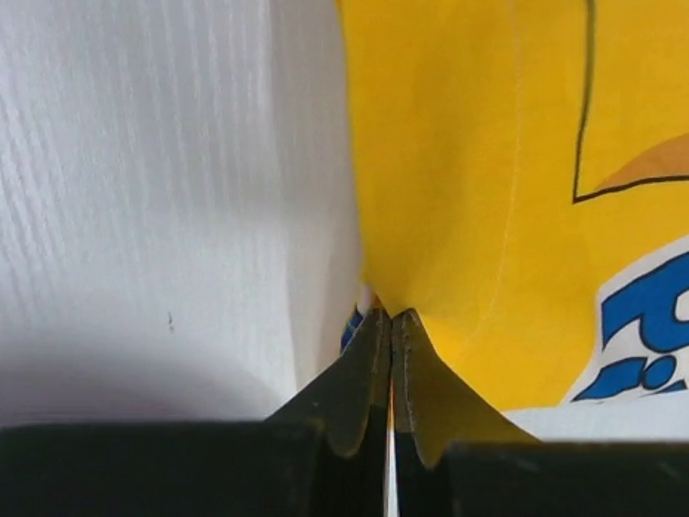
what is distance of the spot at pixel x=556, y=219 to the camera ~18.2 cm.
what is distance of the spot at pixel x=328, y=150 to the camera ~15.7 cm.
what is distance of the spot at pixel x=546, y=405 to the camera ~22.9 cm.
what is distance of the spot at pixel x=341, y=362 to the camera ~10.7 cm.
